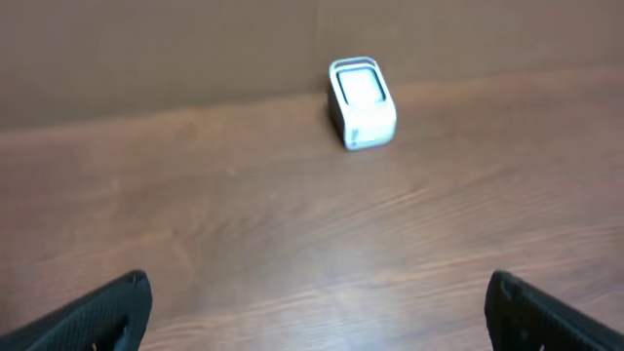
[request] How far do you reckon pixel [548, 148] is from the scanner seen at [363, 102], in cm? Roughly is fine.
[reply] 35 cm
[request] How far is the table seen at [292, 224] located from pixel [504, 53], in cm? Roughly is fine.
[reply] 60 cm
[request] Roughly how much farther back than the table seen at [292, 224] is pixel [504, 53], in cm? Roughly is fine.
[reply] 24 cm
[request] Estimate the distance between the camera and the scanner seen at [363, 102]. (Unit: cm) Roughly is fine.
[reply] 51 cm
